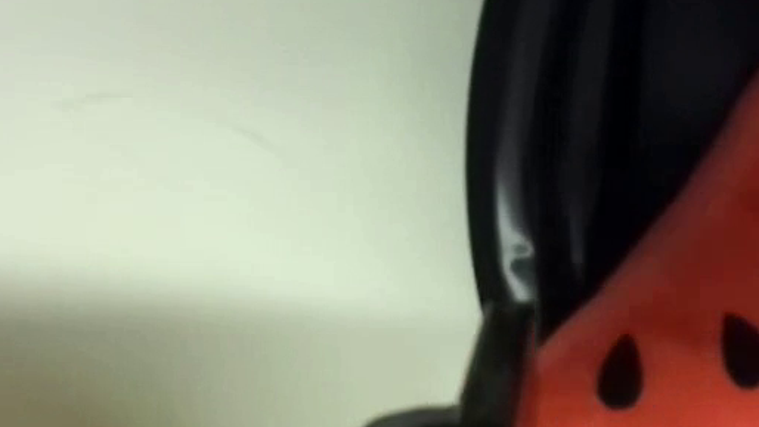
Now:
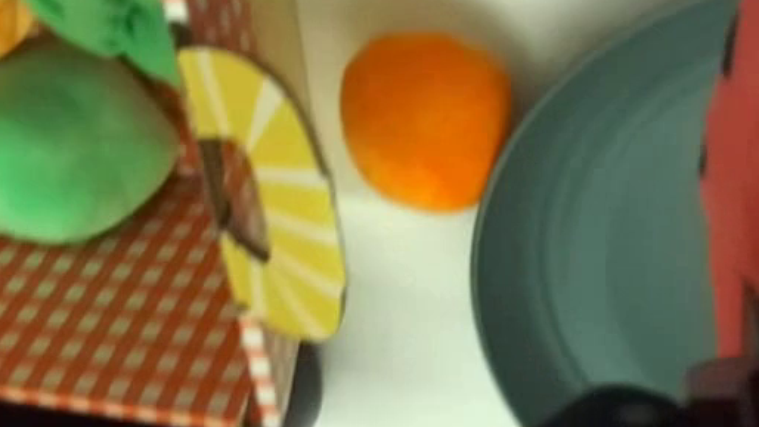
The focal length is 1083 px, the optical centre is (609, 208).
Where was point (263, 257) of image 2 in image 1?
out of view
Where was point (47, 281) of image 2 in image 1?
out of view
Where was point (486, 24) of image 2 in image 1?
out of view
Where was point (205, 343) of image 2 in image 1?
out of view
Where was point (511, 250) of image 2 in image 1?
out of view
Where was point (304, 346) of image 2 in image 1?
out of view
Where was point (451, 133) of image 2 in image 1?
out of view
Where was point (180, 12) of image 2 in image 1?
out of view
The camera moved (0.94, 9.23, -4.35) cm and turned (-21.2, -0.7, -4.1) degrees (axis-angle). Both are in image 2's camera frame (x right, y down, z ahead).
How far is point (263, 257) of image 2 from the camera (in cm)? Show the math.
Same point in image 1: out of view, so can't triangulate
Depth by eye ≈ 26.5 cm
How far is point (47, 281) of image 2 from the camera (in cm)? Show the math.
Same point in image 1: out of view, so can't triangulate
Depth by eye ≈ 35.1 cm
